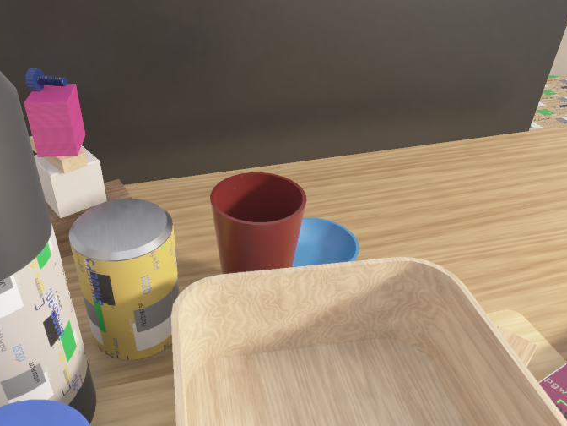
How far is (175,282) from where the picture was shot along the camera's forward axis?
0.38 m

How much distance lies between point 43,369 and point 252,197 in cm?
21.2

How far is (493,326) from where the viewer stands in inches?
12.78

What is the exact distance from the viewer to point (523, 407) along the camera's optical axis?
0.30 m

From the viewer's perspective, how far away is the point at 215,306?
358 millimetres

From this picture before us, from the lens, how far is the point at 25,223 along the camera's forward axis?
0.24 meters

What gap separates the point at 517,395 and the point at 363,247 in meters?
0.24

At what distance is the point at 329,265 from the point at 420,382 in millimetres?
117

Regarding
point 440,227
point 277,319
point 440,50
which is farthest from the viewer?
point 440,50

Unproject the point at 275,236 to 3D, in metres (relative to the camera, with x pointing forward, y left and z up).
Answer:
(0.368, 0.006, -0.017)

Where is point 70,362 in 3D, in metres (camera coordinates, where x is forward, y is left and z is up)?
(0.301, 0.132, -0.093)

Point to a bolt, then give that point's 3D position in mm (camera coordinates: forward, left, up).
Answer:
[40,81], at (411, 207, 112)

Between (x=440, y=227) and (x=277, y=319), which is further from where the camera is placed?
(x=440, y=227)

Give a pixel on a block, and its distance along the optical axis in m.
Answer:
(56,121), 0.410 m

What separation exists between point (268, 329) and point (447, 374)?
0.14 metres

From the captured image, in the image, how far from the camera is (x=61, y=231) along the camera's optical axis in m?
0.47

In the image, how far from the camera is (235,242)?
373mm

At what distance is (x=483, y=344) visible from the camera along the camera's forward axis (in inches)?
13.05

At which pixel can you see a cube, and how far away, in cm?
(72, 186), 44.6 cm

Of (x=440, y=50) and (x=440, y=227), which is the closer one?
(x=440, y=227)

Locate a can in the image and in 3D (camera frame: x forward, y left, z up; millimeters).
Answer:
[126,275], at (336, 108, -43)
